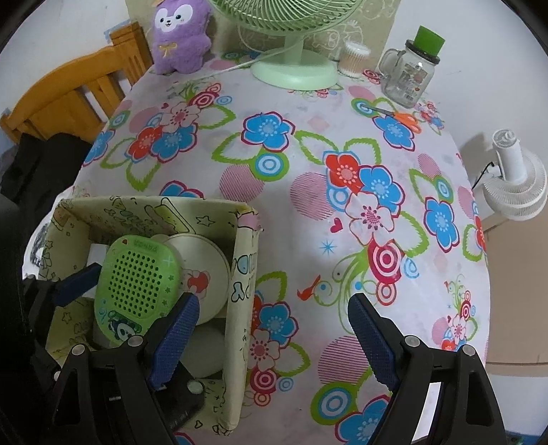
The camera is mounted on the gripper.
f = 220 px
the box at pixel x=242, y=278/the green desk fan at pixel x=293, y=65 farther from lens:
The green desk fan
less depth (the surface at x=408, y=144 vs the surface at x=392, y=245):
The surface at x=392, y=245
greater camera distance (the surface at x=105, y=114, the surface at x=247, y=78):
The surface at x=105, y=114
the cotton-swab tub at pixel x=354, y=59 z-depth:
0.332m
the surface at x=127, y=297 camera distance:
0.132m
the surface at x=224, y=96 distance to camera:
0.321m
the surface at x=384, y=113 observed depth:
0.330m
